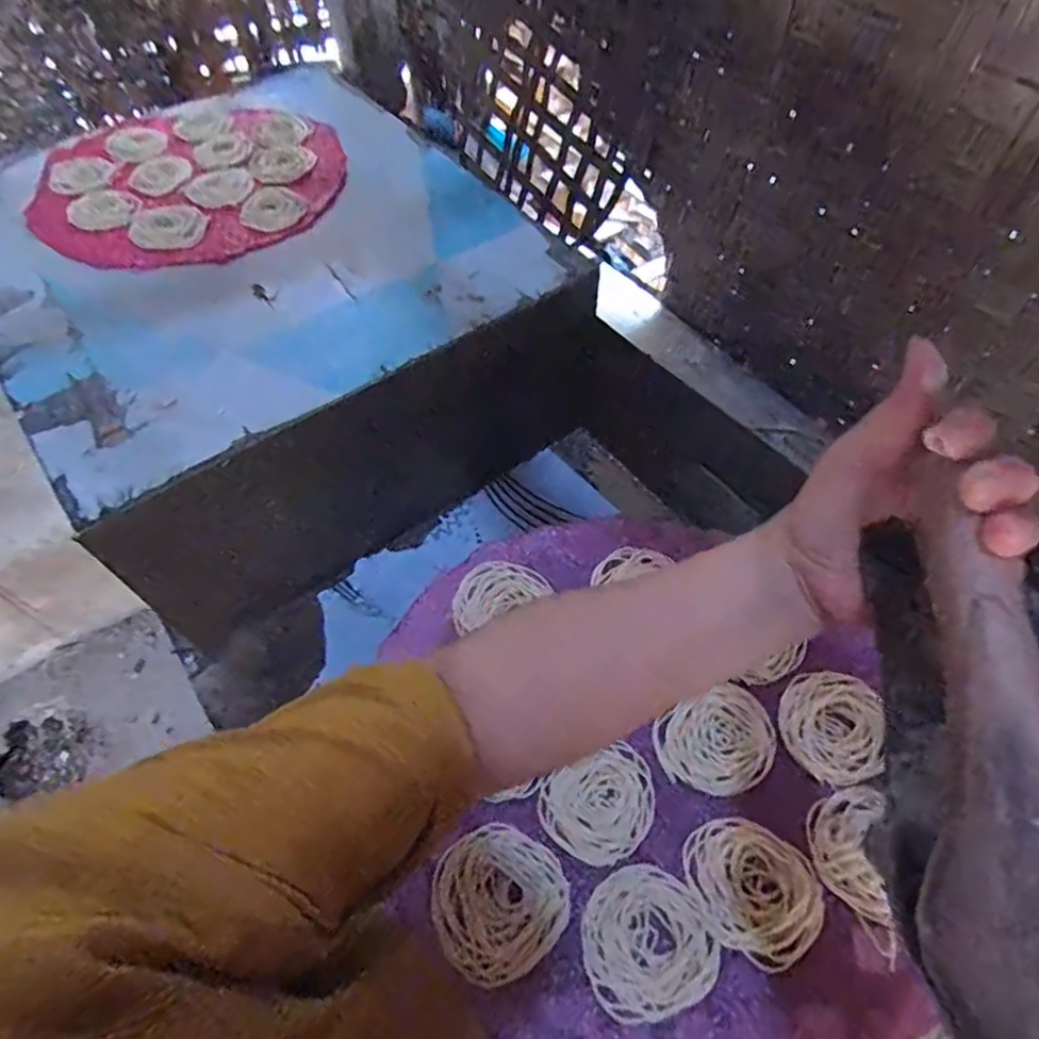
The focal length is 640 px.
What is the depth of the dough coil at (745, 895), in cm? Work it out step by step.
Edge pixels: (711, 820), (793, 965)
True size ≈ 9.7 cm
Size in the image = √((793 - 711)² + (965 - 820)²) = 167 px
Depth = focal length × true size / size in the image = 640 × 9.7 / 167 = 37.2 cm
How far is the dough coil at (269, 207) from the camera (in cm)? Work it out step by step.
Edge pixels: (240, 210), (308, 210)
True size ≈ 7.4 cm
Size in the image = 308 - 240 = 68 px
Depth = focal length × true size / size in the image = 640 × 7.4 / 68 = 69.6 cm
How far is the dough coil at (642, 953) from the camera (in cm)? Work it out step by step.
Edge pixels: (650, 864), (650, 1024)
True size ≈ 9.1 cm
Size in the image = 1024 - 864 = 160 px
Depth = focal length × true size / size in the image = 640 × 9.1 / 160 = 36.4 cm
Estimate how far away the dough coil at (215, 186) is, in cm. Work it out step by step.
Edge pixels: (186, 196), (254, 181)
True size ≈ 7.9 cm
Size in the image = √((254 - 186)² + (196 - 181)²) = 70 px
Depth = focal length × true size / size in the image = 640 × 7.9 / 70 = 72.2 cm
